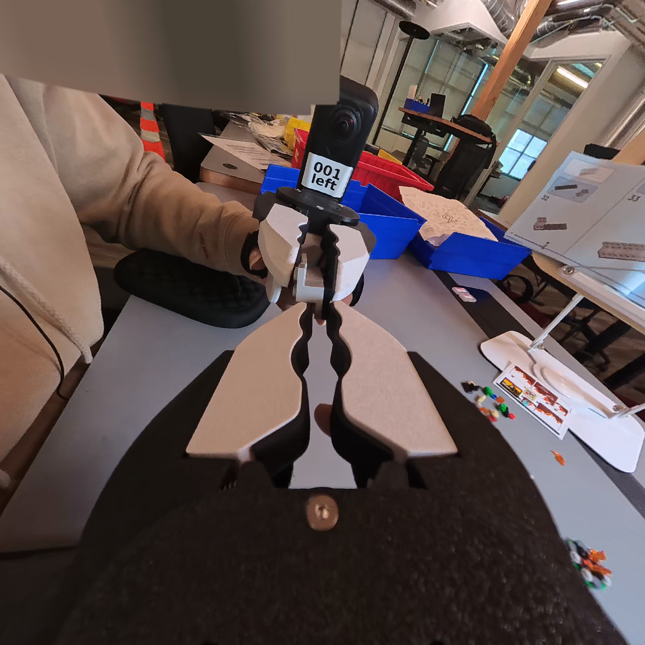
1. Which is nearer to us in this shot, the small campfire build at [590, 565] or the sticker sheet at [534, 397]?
The small campfire build
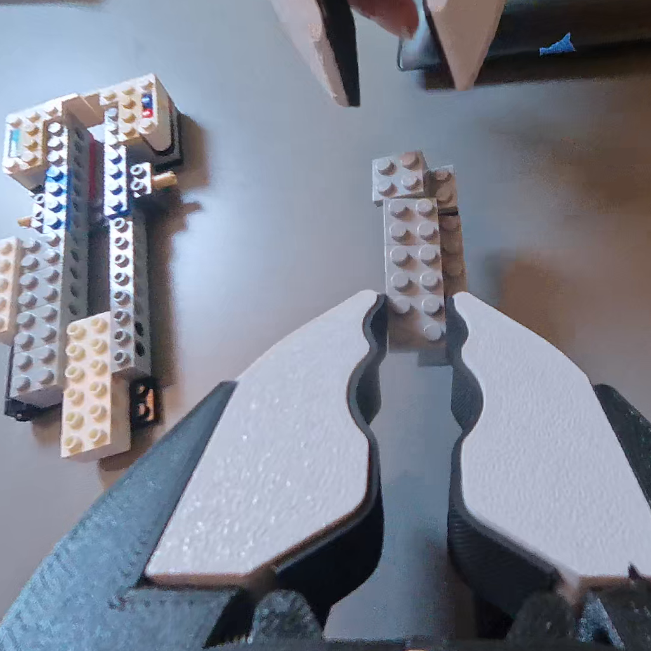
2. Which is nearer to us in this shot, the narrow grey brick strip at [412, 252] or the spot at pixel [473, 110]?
The narrow grey brick strip at [412, 252]
